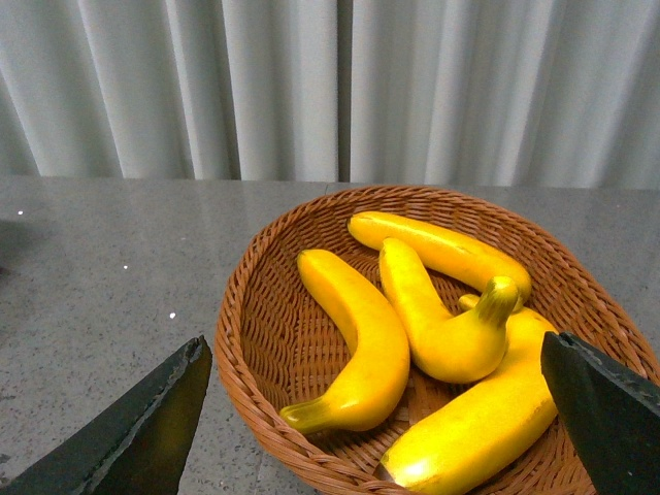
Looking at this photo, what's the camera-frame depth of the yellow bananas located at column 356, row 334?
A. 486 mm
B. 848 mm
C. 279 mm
C
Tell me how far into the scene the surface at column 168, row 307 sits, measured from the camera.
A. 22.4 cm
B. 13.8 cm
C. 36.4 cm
C
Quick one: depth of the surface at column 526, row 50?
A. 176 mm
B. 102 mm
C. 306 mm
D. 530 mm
D
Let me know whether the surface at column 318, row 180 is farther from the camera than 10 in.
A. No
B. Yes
B
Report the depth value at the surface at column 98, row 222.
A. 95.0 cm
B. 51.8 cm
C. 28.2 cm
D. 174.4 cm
B
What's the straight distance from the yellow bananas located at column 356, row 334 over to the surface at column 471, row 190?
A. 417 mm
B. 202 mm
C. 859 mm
A
